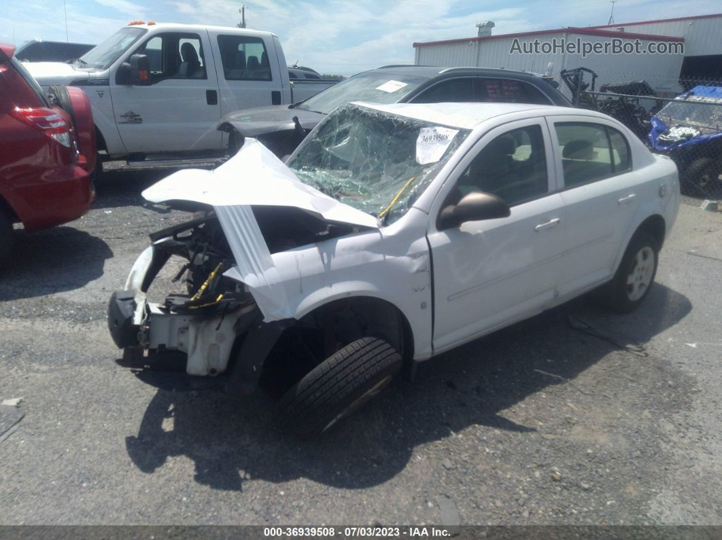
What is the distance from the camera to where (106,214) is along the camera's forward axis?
7133 mm

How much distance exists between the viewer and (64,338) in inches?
164

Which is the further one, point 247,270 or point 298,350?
point 298,350

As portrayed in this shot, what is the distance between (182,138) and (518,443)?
274 inches

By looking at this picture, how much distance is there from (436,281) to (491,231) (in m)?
0.51

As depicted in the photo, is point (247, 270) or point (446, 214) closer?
point (247, 270)

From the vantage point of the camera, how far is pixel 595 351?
4336 millimetres

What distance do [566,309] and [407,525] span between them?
2.92 m

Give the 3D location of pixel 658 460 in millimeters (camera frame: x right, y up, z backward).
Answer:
(1611, -1031, -3189)

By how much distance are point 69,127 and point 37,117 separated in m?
0.37

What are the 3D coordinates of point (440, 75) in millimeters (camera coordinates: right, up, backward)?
(885, 2180, -6578)

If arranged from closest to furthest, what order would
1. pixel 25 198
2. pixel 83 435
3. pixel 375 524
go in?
pixel 375 524
pixel 83 435
pixel 25 198

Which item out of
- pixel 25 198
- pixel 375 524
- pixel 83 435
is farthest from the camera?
pixel 25 198

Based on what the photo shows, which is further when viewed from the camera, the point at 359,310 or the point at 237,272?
the point at 359,310

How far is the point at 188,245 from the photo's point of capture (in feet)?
11.1

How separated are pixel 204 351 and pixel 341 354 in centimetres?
69

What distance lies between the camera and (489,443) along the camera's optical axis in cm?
325

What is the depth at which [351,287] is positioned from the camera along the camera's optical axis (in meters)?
3.01

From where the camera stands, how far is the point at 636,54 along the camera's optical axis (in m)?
22.9

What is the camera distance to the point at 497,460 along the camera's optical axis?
3115 mm

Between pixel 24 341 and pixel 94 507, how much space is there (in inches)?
75.2

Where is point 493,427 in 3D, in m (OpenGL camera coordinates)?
(0.76, -0.91, -3.38)

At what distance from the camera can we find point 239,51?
8953 mm
